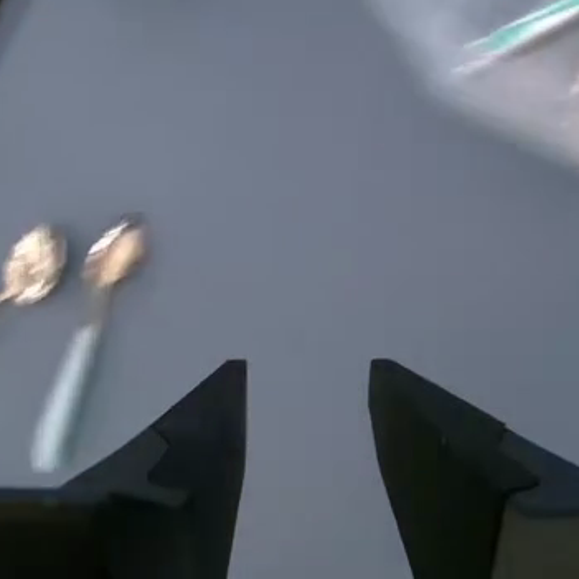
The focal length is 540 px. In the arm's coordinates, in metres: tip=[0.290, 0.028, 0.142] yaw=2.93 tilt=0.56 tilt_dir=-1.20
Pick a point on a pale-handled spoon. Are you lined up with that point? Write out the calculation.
Pale-handled spoon: pixel (114, 254)
Where the gripper would land: (383, 361)
Error right in the image ~ -0.144 m
Error up in the image ~ 0.058 m
Image right, in the arm's axes = (cos(yaw), sin(yaw)) = (cos(2.93), sin(2.93)) = (-0.978, 0.210)
Image up, in the arm's axes = (-sin(yaw), cos(yaw)) = (-0.210, -0.978)
Move = error right * image right + error up * image up = -0.144 * (-0.978, 0.210) + 0.058 * (-0.210, -0.978) = (0.129, -0.087) m
New position = tip + move = (0.290, 0.028) + (0.129, -0.087) = (0.419, -0.059) m
Length of the move = sqrt(0.129**2 + (-0.087)**2) = 0.156 m
Lined up (within 0.02 m)? 0.156 >= 0.02, so no
